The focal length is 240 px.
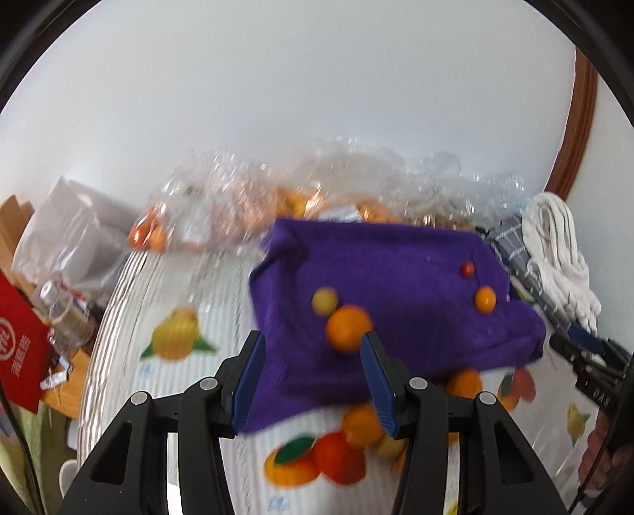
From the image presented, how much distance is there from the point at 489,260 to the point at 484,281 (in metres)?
0.039

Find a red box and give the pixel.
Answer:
(20, 349)

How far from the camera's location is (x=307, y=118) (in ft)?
1.041

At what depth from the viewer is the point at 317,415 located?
181mm

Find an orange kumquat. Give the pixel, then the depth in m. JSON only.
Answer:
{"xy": [485, 299], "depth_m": 0.251}

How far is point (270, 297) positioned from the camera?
223 mm

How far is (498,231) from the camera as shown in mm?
357

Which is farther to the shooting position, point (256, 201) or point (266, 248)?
point (256, 201)

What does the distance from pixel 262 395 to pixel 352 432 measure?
0.073 m

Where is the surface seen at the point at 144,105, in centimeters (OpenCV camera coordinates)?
(-27.0, -27.0, 24.9)

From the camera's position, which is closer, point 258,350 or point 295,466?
point 258,350

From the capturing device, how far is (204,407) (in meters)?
0.062

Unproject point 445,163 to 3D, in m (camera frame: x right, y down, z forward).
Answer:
(0.203, -0.169, 0.306)

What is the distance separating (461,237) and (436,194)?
80 mm

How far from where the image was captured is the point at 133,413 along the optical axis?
0.173 feet

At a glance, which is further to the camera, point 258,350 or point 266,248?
point 266,248

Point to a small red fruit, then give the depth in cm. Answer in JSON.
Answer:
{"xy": [468, 269], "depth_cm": 29.8}

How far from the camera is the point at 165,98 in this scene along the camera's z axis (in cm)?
25.1

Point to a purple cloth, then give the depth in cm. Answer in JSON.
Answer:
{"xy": [396, 285], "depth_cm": 28.6}

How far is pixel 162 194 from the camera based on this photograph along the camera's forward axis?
0.264 m

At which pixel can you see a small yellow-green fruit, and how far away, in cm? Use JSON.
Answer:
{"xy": [325, 300], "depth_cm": 23.6}

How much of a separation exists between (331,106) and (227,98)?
6.18 inches
